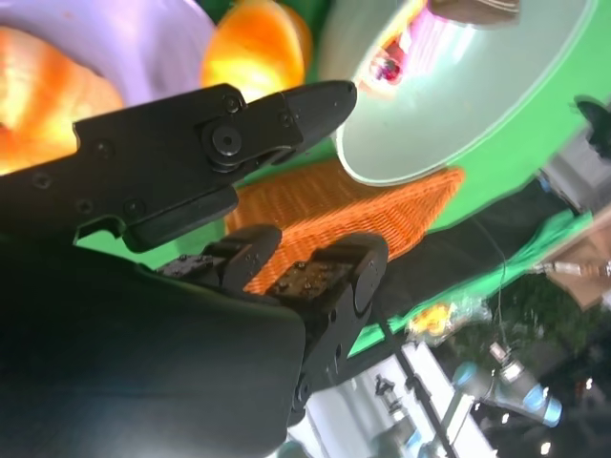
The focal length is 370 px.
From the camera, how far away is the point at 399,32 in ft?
0.885

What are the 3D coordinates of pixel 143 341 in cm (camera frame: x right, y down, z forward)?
(-2.4, 1.6, 5.3)

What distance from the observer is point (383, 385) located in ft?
4.720

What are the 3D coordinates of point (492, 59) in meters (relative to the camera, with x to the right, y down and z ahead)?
(0.152, -0.142, 0.309)

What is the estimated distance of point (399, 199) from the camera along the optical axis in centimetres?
38.4

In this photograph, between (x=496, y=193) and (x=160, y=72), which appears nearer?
(x=160, y=72)

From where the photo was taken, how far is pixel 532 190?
1.143 m

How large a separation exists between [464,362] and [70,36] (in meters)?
1.653

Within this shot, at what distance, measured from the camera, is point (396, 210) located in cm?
52.2

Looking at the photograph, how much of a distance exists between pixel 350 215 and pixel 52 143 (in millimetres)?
245

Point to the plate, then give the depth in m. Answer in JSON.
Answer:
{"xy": [144, 39], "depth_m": 0.223}

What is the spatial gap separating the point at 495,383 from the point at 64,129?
1.503 metres

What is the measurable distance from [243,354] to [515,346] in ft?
13.052

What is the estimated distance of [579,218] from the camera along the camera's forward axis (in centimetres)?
112.4

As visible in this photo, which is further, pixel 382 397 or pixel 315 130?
pixel 382 397

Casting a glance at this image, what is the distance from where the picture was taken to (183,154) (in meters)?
0.078

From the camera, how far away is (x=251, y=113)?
86 mm

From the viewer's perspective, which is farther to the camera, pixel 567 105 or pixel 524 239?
pixel 524 239

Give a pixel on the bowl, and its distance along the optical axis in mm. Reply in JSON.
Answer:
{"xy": [458, 106], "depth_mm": 335}
